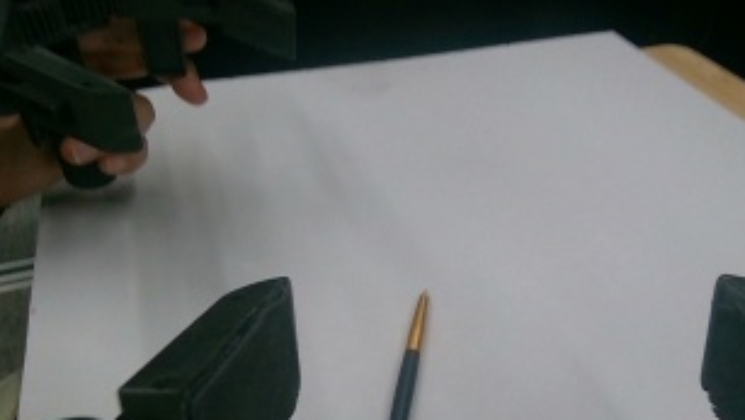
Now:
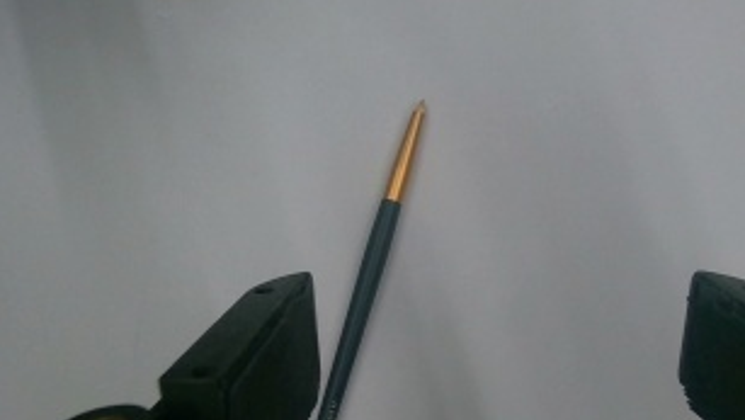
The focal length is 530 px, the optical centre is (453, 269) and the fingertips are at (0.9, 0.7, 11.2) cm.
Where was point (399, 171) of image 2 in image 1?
[415, 331]
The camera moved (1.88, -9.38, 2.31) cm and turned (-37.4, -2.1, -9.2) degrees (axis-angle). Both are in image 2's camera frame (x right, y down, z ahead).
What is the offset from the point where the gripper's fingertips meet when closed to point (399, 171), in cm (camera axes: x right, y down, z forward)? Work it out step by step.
Match in image 1: (415, 331)
Lens distortion: small
Corrected for the turn = (415, 331) rotated by (37.4, 2.1, 9.2) degrees = (452, -51)
Disparity in y = -51 - 171 = -222 px
Pixels from centre = -51 - 269 = -320 px
Depth = (focal length * move down - pixels from centre * move ahead) / disparity = (530 * (-9.38) - (-320) * 2.31) / (-222) = (-4971.4 - (-739.2)) / (-222) = -4232.2 / (-222) = 19.1 cm
Right of the camera = (x - centre x) * depth / focal length = (399 - 453) * 19.1 / 530 = -1.9 cm
Down from the camera = (y - centre y) * depth / focal length = (171 - 269) * 19.1 / 530 = -3.5 cm
From the fingertips = (right, down, depth) - fingertips = (-1.9, -3.5, 19.1) - (0.9, 0.7, 11.2) = (-2.8, -4.2, 7.9) cm
Is that point where the fingertips would close? no
